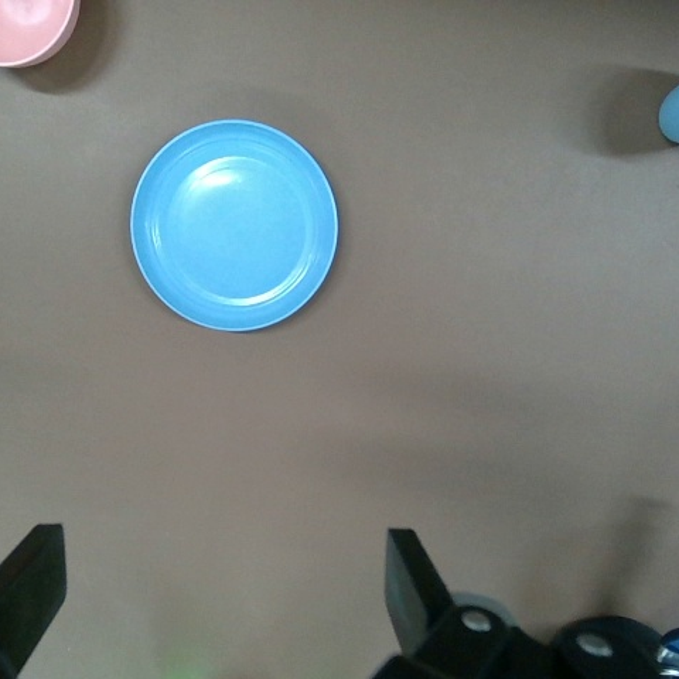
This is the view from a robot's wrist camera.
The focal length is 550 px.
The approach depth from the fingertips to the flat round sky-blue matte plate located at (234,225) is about 39 cm.
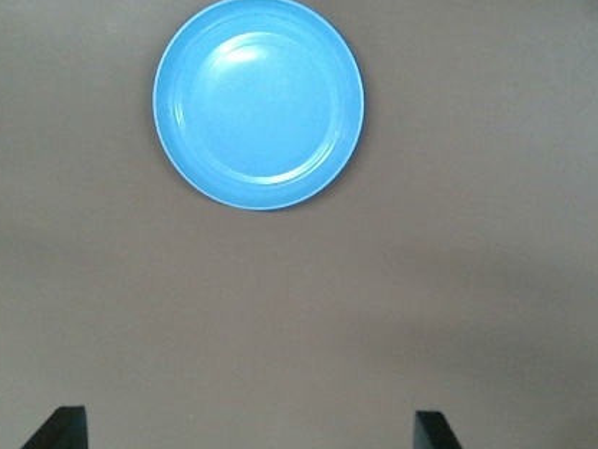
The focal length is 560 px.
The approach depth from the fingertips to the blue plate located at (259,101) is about 39 cm.
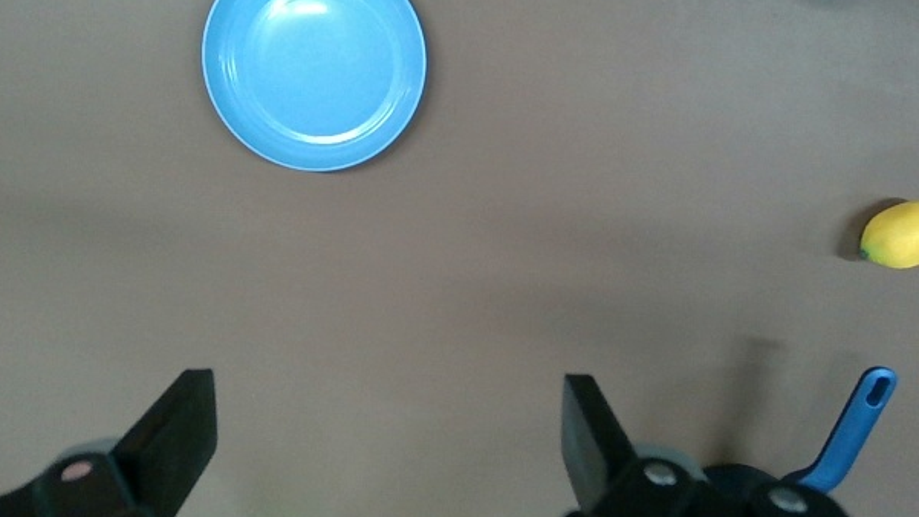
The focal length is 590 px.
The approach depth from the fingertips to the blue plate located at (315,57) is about 39 cm.
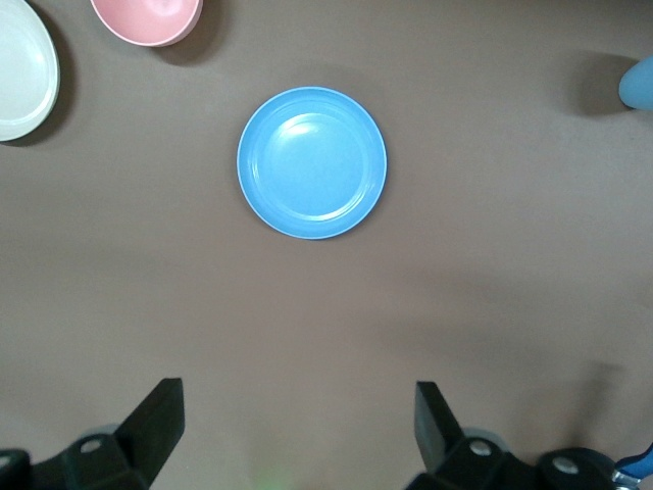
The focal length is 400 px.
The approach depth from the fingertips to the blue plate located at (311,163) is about 39 cm.
